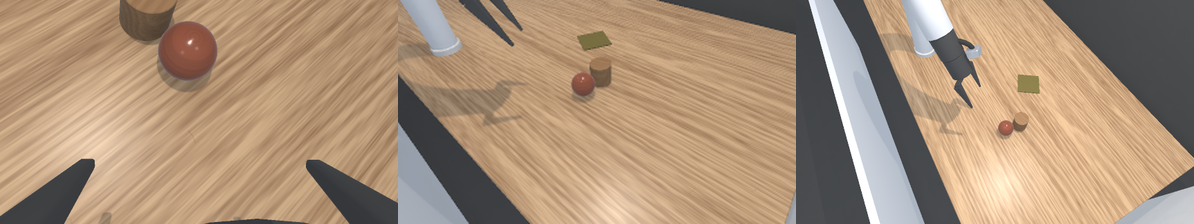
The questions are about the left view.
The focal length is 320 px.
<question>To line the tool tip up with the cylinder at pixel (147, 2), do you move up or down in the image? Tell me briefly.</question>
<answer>Up, toward the cylinder at pixel (147, 2).</answer>
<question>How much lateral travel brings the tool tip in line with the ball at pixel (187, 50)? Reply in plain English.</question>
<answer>3 mm left to line up with the ball at pixel (187, 50).</answer>
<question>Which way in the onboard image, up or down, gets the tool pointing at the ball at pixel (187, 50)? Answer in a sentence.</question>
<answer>Shift up, then it points at the ball at pixel (187, 50).</answer>
